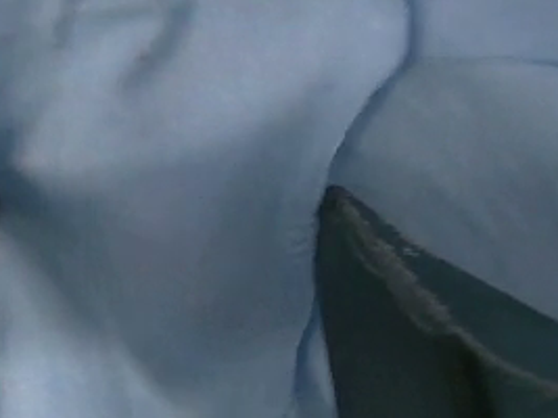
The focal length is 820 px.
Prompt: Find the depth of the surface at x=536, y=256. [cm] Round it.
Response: It's about 15 cm away.

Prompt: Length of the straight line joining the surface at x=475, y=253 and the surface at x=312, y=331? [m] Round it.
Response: The distance is about 0.03 m.

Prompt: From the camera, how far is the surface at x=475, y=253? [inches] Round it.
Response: Somewhere near 6 in.

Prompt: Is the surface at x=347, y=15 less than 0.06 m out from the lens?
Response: No

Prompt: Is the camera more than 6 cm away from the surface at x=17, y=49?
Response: Yes

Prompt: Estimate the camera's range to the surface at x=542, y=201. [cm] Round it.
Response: 15 cm or so.

